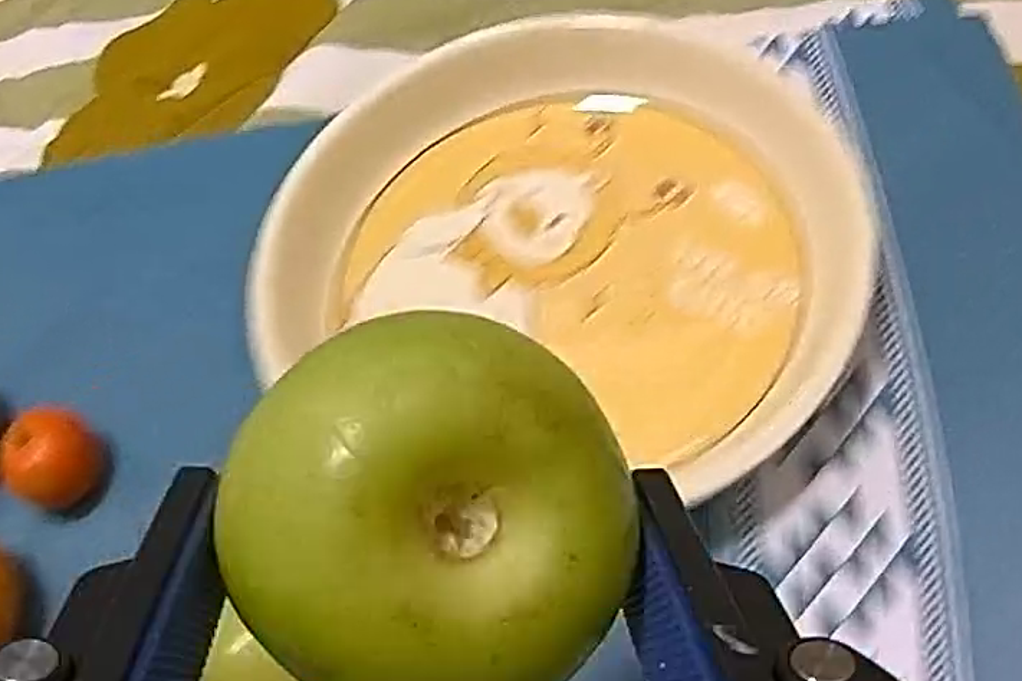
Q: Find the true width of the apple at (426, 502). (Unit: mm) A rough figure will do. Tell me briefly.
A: Something like 48 mm.
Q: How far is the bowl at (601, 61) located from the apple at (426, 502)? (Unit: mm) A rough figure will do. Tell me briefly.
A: Roughly 265 mm.
